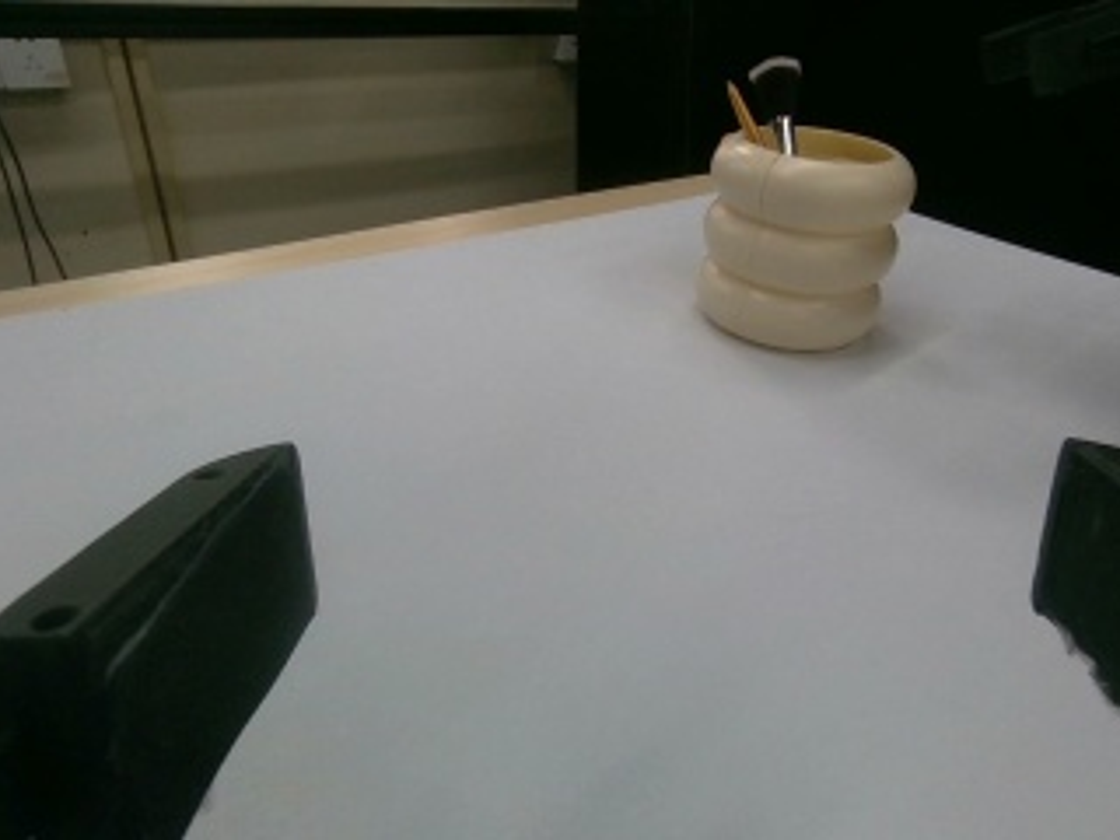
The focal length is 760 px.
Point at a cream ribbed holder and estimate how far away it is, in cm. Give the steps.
Position in the image: (803, 211)
Edge pixels: (704, 226), (895, 249)
Apparent span = √((895 - 704)² + (249 - 226)²) = 192 px
Actual span ≈ 9.7 cm
Depth = focal length × actual span / apparent span = 760 × 9.7 / 192 = 38.4 cm
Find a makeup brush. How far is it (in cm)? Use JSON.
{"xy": [778, 71], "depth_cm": 40.6}
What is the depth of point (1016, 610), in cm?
25.3
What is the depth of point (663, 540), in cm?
27.1
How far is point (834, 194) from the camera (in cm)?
35.3
